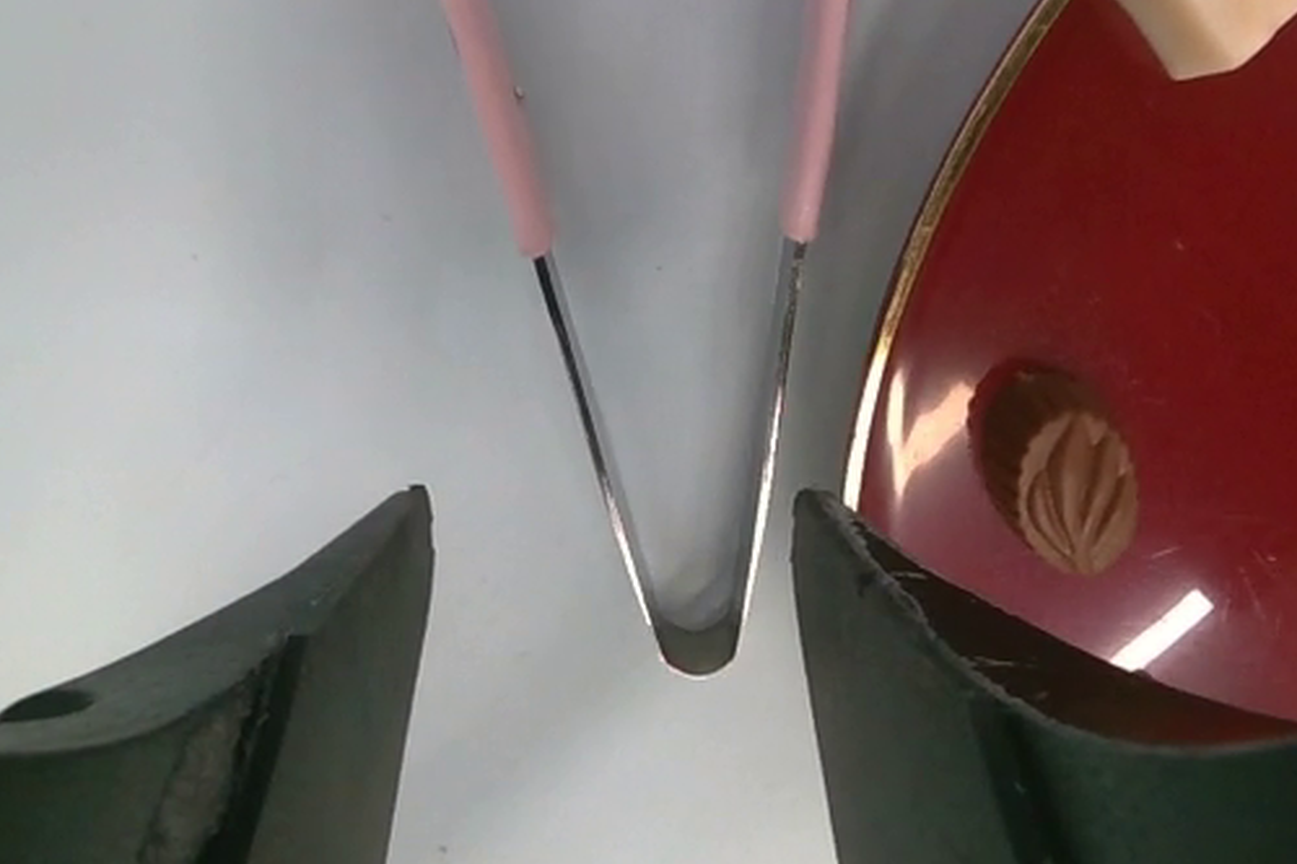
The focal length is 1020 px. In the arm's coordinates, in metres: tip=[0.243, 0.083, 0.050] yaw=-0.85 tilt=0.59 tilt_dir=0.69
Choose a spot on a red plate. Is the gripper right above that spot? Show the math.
Red plate: at (1215, 245)
Spot straight below the gripper: (607, 429)
Gap right in the image ≈ 0.106 m
Gap up in the image ≈ 0.033 m
Image right, in the arm's axes = (cos(yaw), sin(yaw)) = (cos(-0.85), sin(-0.85)) = (0.660, -0.751)
Image up, in the arm's axes = (-sin(yaw), cos(yaw)) = (0.751, 0.660)
Move = gap right × image right + gap up × image up = 0.106 × (0.660, -0.751) + 0.033 × (0.751, 0.660) = (0.095, -0.058) m
Goal = tip + move = (0.243, 0.083) + (0.095, -0.058) = (0.338, 0.025) m
Length of the move = √(0.095² + (-0.058)²) = 0.111 m
Lined up (within 0.02 m)? 0.111 ≥ 0.02, so no
